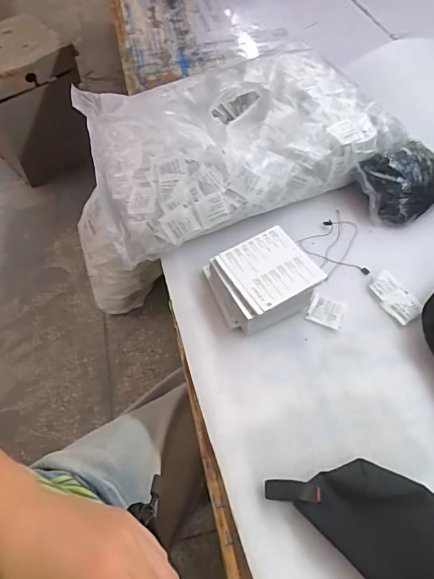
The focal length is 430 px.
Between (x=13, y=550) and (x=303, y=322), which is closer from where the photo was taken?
(x=13, y=550)

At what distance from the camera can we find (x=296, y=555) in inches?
15.78

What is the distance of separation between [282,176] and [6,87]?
1.334 meters

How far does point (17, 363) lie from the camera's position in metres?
1.397

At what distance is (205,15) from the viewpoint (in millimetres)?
1049

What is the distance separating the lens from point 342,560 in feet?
1.307

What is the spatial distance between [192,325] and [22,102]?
1.431 metres

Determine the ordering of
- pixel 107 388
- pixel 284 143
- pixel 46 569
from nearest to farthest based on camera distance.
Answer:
pixel 46 569
pixel 284 143
pixel 107 388

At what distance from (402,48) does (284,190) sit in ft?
1.743

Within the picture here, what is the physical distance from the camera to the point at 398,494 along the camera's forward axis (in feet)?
1.335

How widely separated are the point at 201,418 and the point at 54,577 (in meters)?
0.251

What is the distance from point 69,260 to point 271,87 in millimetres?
1174

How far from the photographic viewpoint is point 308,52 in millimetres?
739

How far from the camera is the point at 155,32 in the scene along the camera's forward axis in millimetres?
1007

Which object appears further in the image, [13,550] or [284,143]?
[284,143]

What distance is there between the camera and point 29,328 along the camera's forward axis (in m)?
1.461

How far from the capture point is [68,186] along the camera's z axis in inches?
74.18

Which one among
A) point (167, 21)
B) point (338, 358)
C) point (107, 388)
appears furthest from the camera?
point (107, 388)

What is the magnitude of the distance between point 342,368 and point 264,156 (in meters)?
0.298

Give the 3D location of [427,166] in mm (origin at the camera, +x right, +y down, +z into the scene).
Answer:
(301, -176, 614)

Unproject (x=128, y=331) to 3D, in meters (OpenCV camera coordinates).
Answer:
(-0.293, 0.138, 1.445)

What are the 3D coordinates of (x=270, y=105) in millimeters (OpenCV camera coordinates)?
(82, -282, 649)

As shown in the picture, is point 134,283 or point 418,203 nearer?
point 418,203
